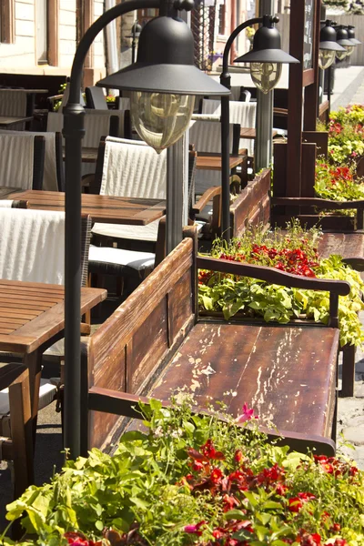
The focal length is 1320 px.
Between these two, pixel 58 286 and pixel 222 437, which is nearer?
pixel 222 437

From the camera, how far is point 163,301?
5.38 m

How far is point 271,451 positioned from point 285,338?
2.46 metres

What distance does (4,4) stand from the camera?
26.3 meters

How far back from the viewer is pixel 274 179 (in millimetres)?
10392

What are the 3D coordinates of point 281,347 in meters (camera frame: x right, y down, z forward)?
(0.44, 0.33, 5.87)

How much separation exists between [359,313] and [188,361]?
13.3 feet

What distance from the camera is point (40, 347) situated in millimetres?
5008

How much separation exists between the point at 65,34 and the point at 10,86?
10.7 meters

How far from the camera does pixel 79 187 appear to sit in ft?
11.9

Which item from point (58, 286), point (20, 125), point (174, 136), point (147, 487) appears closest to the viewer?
point (147, 487)

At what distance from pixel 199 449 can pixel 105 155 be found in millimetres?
6228

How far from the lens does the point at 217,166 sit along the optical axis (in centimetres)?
1070

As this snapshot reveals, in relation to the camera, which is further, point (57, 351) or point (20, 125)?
point (20, 125)

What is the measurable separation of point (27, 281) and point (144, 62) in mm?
2845

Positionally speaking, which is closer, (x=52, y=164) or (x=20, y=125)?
(x=52, y=164)

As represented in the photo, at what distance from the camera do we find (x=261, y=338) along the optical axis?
6036 millimetres

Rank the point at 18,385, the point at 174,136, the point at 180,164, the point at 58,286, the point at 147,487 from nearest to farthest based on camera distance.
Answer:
the point at 147,487 < the point at 174,136 < the point at 18,385 < the point at 58,286 < the point at 180,164

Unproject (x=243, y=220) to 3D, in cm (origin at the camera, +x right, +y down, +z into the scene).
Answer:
(38, -32, 812)

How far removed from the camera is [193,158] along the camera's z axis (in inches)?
350

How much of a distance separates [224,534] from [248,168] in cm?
1156

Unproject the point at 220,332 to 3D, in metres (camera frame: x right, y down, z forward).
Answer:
(0.18, 0.28, 6.18)

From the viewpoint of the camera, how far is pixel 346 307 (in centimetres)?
671
